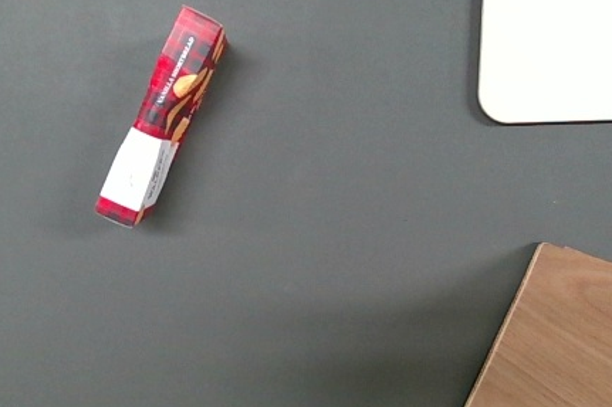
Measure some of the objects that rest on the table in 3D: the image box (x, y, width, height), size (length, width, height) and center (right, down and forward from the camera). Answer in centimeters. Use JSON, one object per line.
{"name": "red snack box", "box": [97, 6, 130, 221], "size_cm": [20.6, 4.9, 10.6], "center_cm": [-14.1, -8.2, 55.2]}

